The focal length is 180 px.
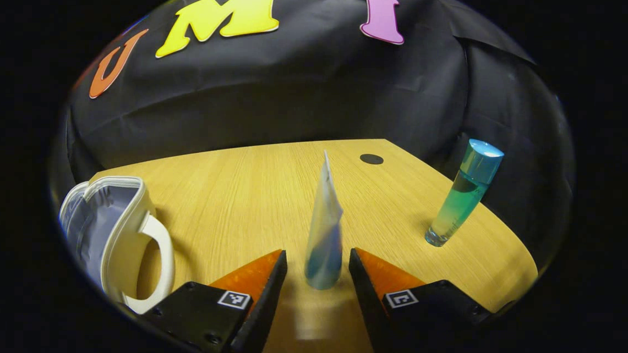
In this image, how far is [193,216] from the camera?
0.20 m

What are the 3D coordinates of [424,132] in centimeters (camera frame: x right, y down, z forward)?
(38.2, -17.8, 50.5)

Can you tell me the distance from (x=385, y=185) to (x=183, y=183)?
37.5 centimetres

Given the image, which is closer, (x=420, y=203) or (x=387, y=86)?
(x=420, y=203)

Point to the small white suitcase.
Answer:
[108, 226]

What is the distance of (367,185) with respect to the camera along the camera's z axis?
273mm

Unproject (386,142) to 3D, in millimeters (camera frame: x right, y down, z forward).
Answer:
(208, -112, 468)

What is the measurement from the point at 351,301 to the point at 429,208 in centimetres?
19.0

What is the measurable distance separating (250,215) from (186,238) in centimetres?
9.7

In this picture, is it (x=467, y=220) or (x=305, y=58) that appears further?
(x=305, y=58)

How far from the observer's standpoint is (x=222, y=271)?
0.441 feet

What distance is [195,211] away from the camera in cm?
21.0

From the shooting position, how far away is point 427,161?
0.58m

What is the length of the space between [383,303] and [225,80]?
1.584 ft

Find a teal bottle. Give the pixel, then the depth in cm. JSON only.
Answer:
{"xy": [463, 201], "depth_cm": 12.1}

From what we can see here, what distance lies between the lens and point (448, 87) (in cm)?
40.7

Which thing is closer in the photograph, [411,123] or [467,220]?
[467,220]

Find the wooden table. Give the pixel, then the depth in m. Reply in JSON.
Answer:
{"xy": [234, 199], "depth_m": 0.239}

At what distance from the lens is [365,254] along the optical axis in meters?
0.12

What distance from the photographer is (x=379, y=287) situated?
0.08 meters
